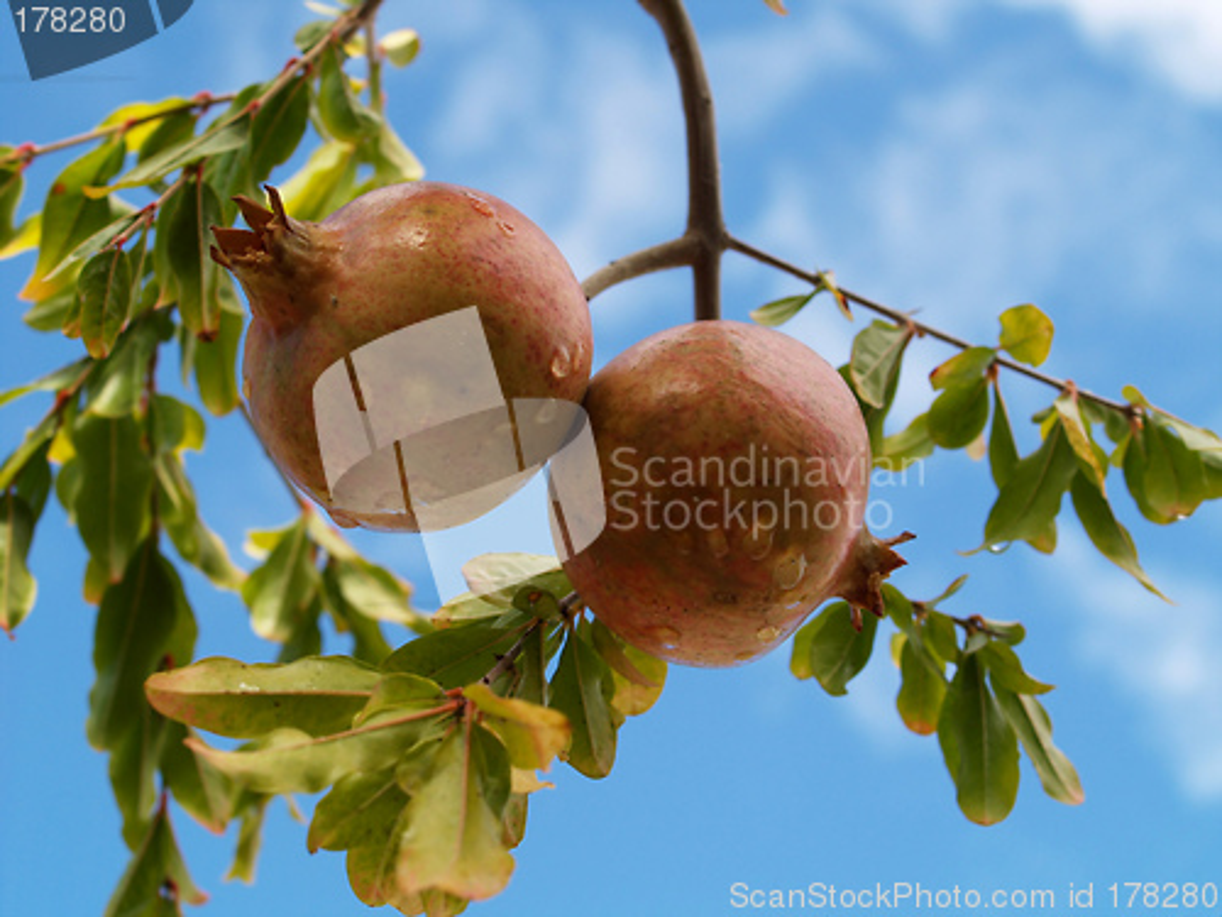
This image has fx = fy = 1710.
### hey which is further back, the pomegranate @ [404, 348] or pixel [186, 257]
Pixel [186, 257].

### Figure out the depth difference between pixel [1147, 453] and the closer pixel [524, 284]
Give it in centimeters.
16.8 cm.

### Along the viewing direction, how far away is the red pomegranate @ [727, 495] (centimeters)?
39.2 cm.

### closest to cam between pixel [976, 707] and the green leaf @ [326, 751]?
The green leaf @ [326, 751].

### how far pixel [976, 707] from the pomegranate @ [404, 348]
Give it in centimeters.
22.8 cm.

